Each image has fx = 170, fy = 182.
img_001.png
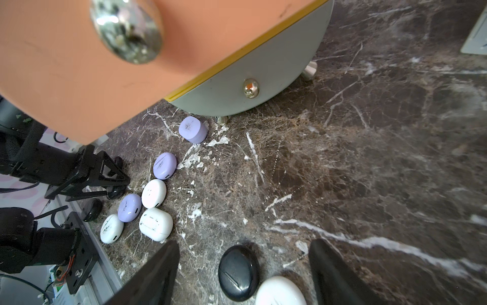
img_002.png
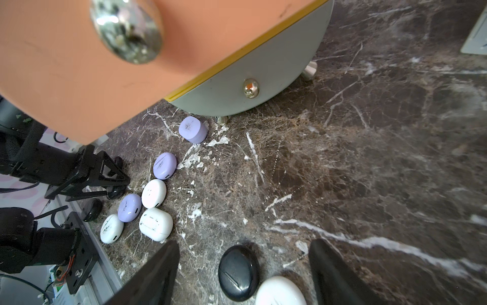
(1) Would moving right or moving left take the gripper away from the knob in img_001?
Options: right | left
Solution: right
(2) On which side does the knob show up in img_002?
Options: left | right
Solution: left
